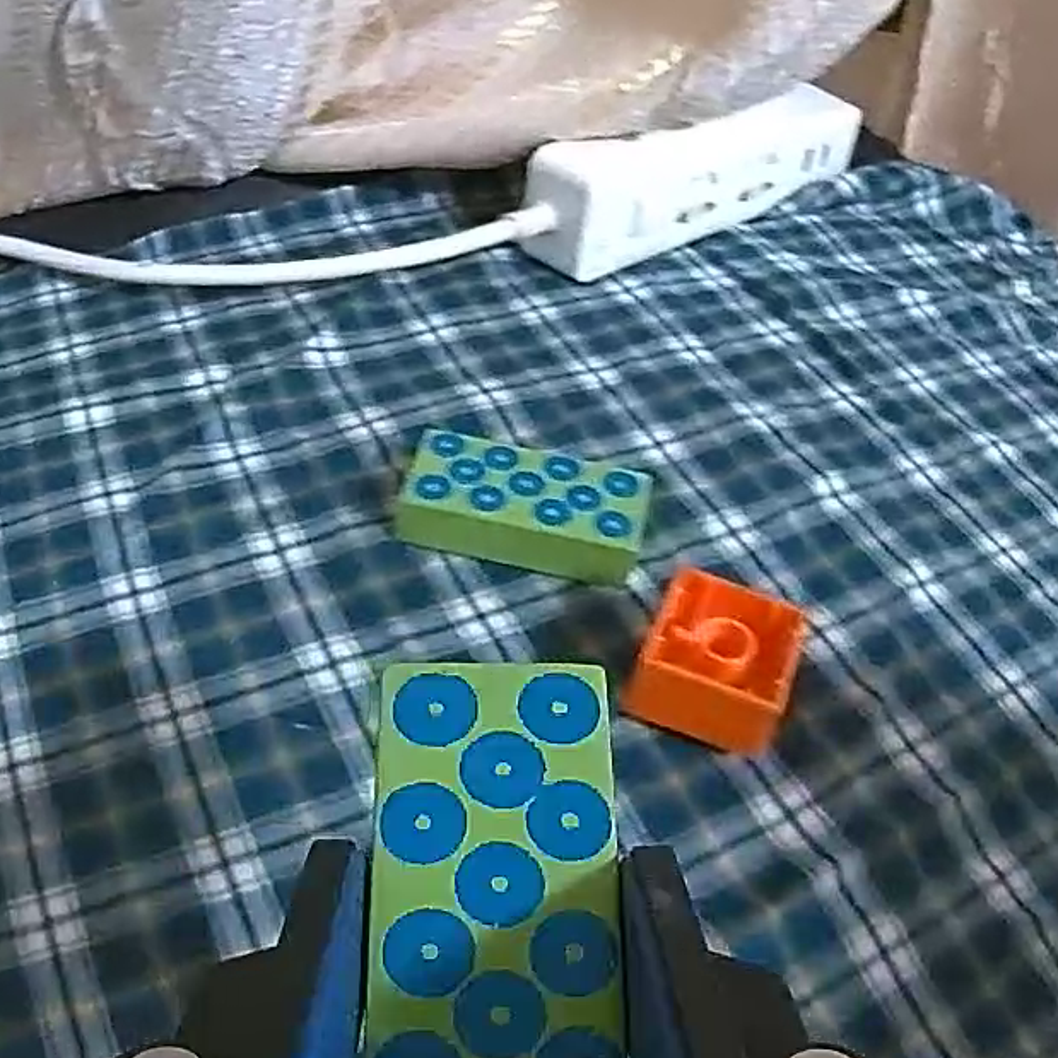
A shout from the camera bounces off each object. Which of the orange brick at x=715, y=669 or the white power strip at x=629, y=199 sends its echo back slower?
The white power strip

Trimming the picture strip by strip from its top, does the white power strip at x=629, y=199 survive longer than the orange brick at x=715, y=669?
No

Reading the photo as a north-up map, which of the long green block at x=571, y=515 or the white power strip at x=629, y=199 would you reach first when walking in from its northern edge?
The white power strip

